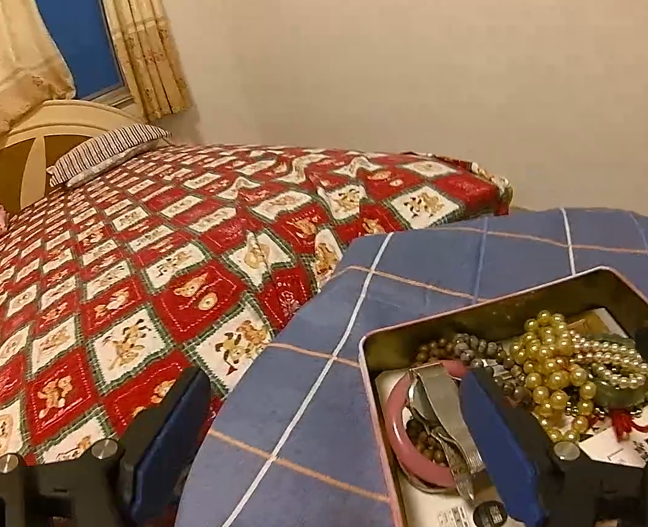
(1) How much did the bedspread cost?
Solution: The photo can't show its price.
(2) For this image, determine the depth of the red patterned bed near (55, 314). Answer in a sentence.
Solution: The distance from the camera to the red patterned bed near (55, 314) comes out to 42.8 cm.
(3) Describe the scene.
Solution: A bed with a red and white patchwork-style cover stands by a plain wall, with a striped pillow near its headboard. In front is a surface covered in blue checked cloth, holding an open metal box of beads and other jewelry. Two dark gripper fingers with blue pads reach in from the bottom.
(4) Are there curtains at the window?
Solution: Yes, there are pale patterned curtains at the window.
